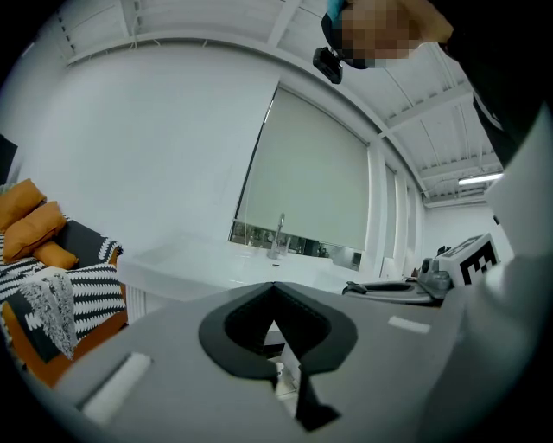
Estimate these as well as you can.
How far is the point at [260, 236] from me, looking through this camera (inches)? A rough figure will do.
approximately 38 inches

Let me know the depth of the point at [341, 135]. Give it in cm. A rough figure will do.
approximately 141 centimetres

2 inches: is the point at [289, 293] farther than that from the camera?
yes

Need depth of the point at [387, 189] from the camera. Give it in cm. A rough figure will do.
approximately 182 centimetres

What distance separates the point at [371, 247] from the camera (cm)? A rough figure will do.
approximately 136 centimetres

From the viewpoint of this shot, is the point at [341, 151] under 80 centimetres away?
no

